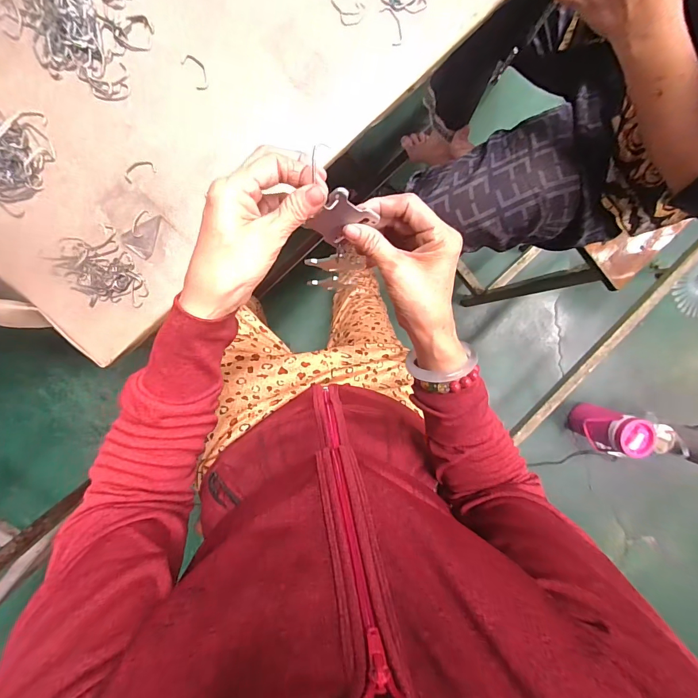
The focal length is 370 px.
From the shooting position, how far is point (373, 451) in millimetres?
398

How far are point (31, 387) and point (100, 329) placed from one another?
100.7cm

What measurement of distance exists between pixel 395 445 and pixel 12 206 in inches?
18.78

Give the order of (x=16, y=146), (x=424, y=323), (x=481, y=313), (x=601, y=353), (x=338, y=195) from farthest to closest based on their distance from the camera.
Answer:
(x=481, y=313) → (x=601, y=353) → (x=16, y=146) → (x=424, y=323) → (x=338, y=195)

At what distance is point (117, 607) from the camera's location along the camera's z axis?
0.732 feet

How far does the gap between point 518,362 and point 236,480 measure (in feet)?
3.744

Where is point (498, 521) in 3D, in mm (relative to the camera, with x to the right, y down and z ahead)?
(126, 146, 313)

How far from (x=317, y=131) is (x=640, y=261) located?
0.637 m

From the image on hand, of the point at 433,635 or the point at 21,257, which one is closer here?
the point at 433,635

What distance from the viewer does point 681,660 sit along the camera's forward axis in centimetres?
18.5

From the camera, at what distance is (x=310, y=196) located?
0.814 ft

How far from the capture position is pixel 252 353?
0.544 meters

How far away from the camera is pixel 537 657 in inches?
7.06

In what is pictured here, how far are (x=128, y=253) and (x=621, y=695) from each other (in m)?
0.504

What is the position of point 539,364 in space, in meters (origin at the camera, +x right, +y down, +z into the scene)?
(0.678, 0.056, 1.317)

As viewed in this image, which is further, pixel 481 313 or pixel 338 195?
pixel 481 313

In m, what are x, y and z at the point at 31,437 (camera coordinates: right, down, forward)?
(-0.983, 0.275, 1.147)

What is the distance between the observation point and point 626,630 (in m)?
0.195

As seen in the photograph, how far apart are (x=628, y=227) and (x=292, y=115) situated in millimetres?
492

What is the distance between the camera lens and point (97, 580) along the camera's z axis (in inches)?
8.93

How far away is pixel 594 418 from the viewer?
124.3 cm

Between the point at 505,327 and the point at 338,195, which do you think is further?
the point at 505,327

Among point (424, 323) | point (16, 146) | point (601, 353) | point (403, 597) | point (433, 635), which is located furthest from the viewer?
point (601, 353)
